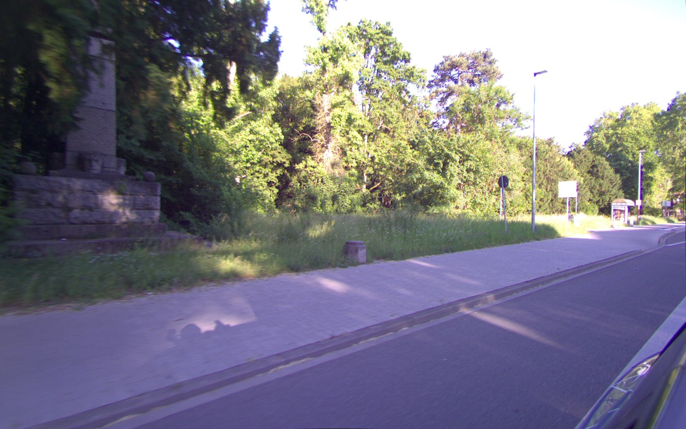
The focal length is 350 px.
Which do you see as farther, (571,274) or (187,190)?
(187,190)

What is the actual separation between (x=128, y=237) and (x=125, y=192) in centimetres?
132

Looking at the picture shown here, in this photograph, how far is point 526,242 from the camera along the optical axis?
51.7 ft

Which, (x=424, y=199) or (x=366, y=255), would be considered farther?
(x=424, y=199)

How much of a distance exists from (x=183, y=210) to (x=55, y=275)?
25.4 ft

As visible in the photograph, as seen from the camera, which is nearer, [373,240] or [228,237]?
[228,237]

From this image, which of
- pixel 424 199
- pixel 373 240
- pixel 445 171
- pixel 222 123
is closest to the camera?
pixel 222 123

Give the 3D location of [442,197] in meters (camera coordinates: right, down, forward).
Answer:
(10.23, -1.24, 34.90)

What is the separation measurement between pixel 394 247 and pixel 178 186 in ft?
31.5

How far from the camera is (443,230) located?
14228 mm

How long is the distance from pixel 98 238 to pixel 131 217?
1.08 metres

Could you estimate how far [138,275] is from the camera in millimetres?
6015

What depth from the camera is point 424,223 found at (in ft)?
46.5

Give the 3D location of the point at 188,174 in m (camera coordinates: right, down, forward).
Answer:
(-5.37, -1.23, 12.74)

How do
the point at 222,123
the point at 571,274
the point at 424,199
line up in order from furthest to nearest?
the point at 424,199 > the point at 571,274 > the point at 222,123

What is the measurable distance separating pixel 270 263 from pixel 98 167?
19.4ft

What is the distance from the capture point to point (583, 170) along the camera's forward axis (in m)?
77.2

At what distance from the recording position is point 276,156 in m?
41.2

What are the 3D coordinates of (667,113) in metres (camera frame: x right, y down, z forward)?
(68.77, -19.45, 74.06)

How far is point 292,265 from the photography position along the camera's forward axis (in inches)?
299

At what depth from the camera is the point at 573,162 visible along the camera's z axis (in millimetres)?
75515

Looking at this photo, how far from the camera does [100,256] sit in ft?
24.3

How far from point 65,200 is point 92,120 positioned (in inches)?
94.2
